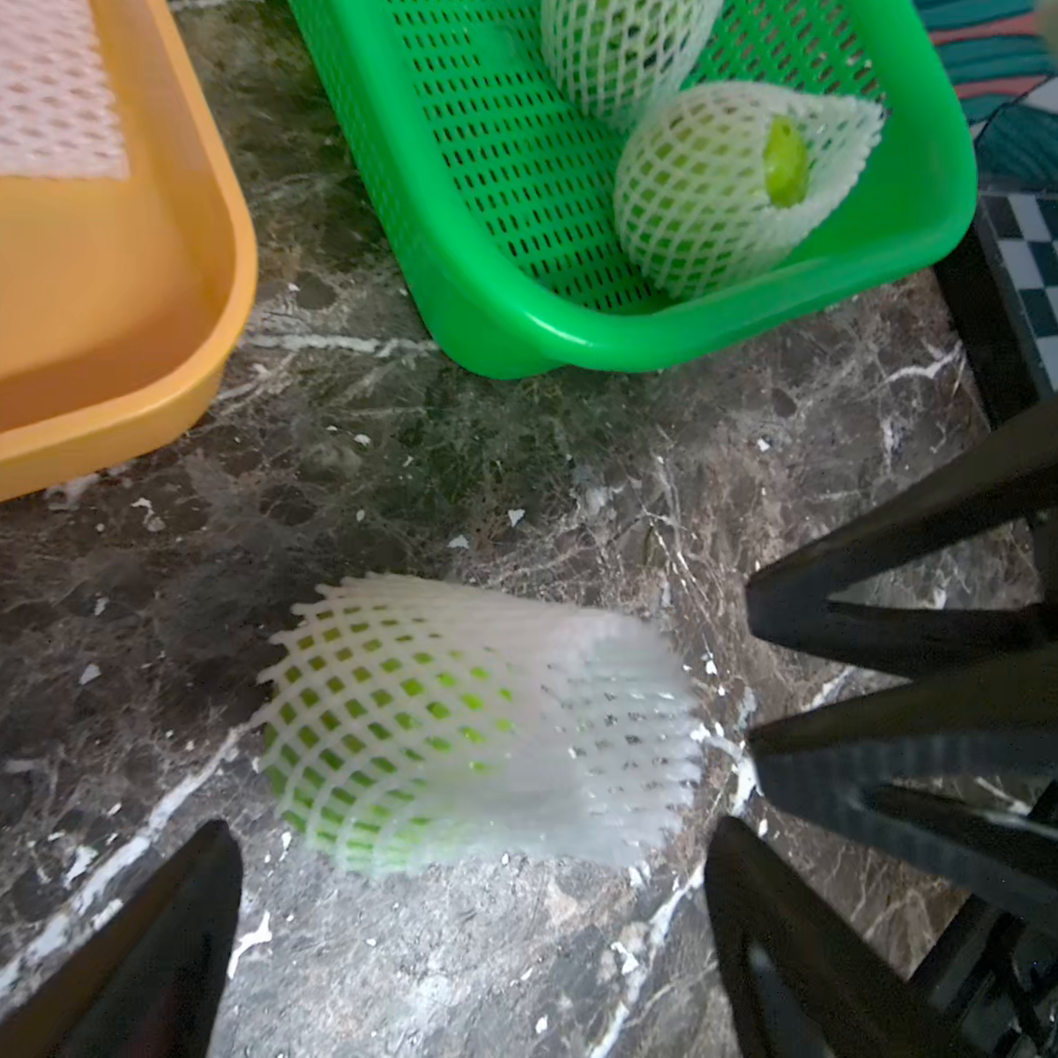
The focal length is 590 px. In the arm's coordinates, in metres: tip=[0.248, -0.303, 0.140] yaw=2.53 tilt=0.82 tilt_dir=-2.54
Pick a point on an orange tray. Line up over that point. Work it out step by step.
Orange tray: at (3, 459)
Going straight down, the gripper lands at: (395, 802)
Error right in the picture ≈ -0.093 m
Error up in the picture ≈ 0.072 m
Picture right, in the arm's axes = (cos(yaw), sin(yaw)) = (cos(2.53), sin(2.53)) = (-0.819, 0.574)
Picture up, in the arm's axes = (-sin(yaw), cos(yaw)) = (-0.574, -0.819)
Move = error right × picture right + error up × picture up = -0.093 × (-0.819, 0.574) + 0.072 × (-0.574, -0.819) = (0.035, -0.112) m
New position = tip + move = (0.248, -0.303) + (0.035, -0.112) = (0.283, -0.415) m
Distance to move = √(0.035² + (-0.112)²) = 0.117 m
Lined up already (within 0.02 m)? 0.117 ≥ 0.02, so no
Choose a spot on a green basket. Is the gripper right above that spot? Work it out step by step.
Green basket: at (552, 338)
Going straight down, the gripper lands at: (395, 802)
Error right in the picture ≈ 0.033 m
Error up in the picture ≈ 0.108 m
Picture right, in the arm's axes = (cos(yaw), sin(yaw)) = (cos(2.53), sin(2.53)) = (-0.819, 0.574)
Picture up, in the arm's axes = (-sin(yaw), cos(yaw)) = (-0.574, -0.819)
Move = error right × picture right + error up × picture up = 0.033 × (-0.819, 0.574) + 0.108 × (-0.574, -0.819) = (-0.089, -0.070) m
New position = tip + move = (0.248, -0.303) + (-0.089, -0.070) = (0.159, -0.373) m
Distance to move = √((-0.089)² + (-0.070)²) = 0.113 m
Lined up (within 0.02 m)? 0.113 ≥ 0.02, so no
